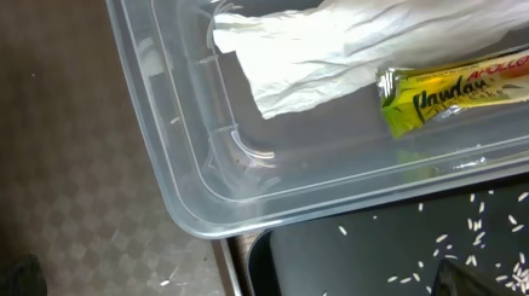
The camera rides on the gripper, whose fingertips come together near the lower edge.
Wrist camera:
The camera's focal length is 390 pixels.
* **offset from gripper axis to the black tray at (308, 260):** right: 4.9 centimeters / down: 10.6 centimeters
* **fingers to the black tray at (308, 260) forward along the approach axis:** 13.5 centimeters
